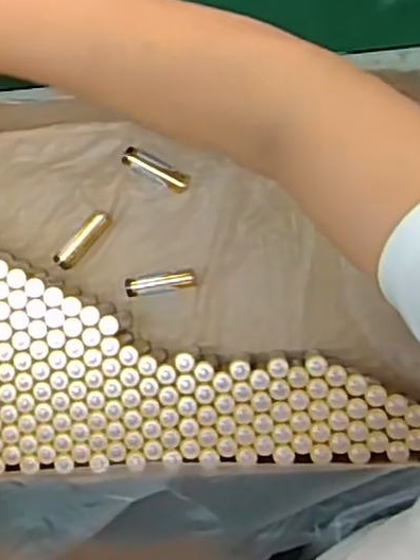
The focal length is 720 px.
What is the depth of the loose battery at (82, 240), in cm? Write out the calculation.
Endpoints: (107, 213), (58, 266)
Physical size ≈ 5.2 cm
Apparent size = √((107 - 58)² + (266 - 213)²) = 72 px
Distance from the camera = focal length · physical size / apparent size = 720 · 5.2 / 72 = 52.0 cm
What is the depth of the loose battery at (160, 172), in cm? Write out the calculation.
Endpoints: (123, 152), (188, 186)
Physical size ≈ 5.2 cm
Apparent size = √((188 - 123)² + (186 - 152)²) = 73 px
Distance from the camera = focal length · physical size / apparent size = 720 · 5.2 / 73 = 51.3 cm
